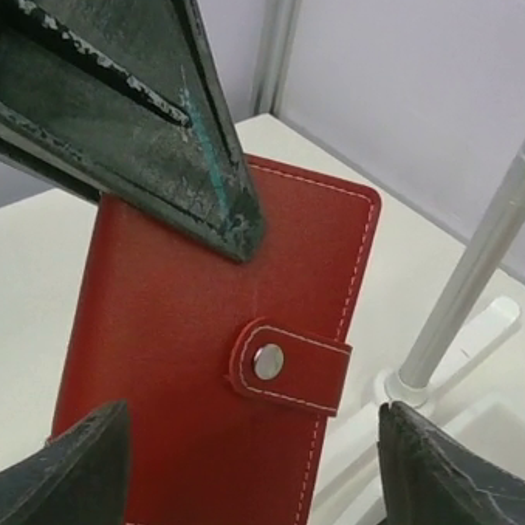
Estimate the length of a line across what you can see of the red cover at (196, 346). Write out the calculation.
True span ≈ 7.2 cm
Edges: (75, 321), (342, 377)
Apparent span = √((342 - 75)² + (377 - 321)²) = 273 px
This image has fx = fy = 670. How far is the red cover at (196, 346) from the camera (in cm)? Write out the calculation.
Depth = focal length · true span / apparent span = 670 · 7.2 / 273 = 17.7 cm
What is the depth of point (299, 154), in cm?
81.6
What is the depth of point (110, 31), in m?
0.150
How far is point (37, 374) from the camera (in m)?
0.533
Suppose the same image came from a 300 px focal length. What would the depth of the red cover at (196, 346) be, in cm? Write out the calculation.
Depth = focal length · true span / apparent span = 300 · 7.2 / 273 = 7.9 cm
